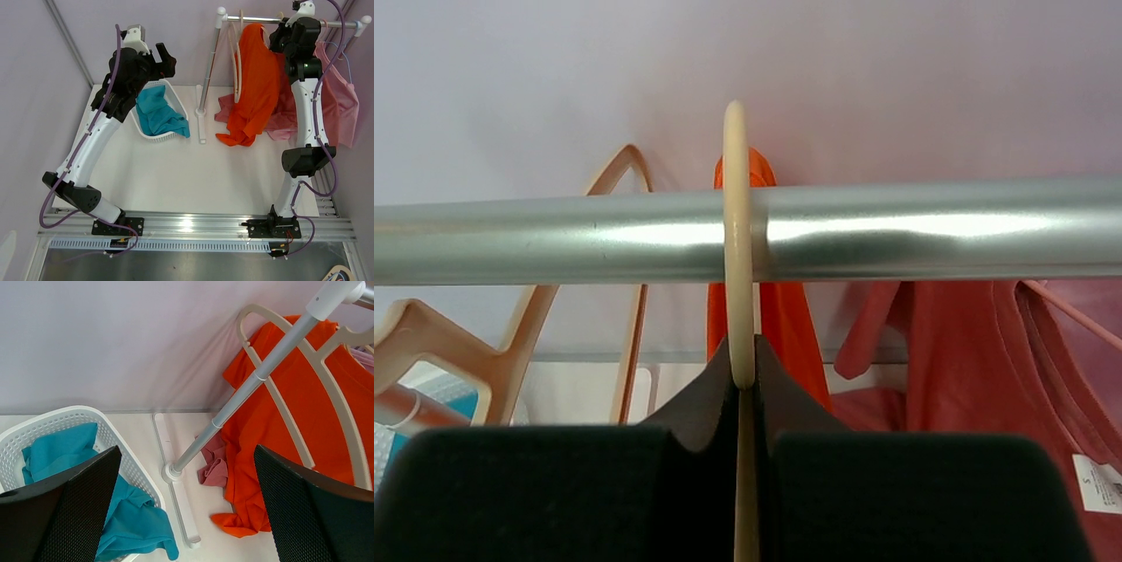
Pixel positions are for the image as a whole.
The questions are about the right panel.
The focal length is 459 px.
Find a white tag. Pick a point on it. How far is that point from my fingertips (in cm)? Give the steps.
Where the fingertips would meet: pixel (750, 336), depth ≈ 14.9 cm
White tag: pixel (1099, 483), depth ≈ 22.2 cm
Forward = object depth − fingertip depth = 22.2 − 14.9 = 7.3 cm
Right of the fingertips ≈ 17.1 cm
Down from the fingertips ≈ 8.1 cm
Distance = √(forward² + right² + down²) = √(7.3² + 17.1² + 8.1²) = 20.3 cm
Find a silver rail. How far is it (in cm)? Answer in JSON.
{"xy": [935, 228], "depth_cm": 10.6}
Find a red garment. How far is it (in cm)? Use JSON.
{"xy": [959, 362], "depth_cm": 33.6}
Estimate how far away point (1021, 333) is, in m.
0.248
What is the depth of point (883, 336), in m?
0.594
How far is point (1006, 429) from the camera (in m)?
0.311
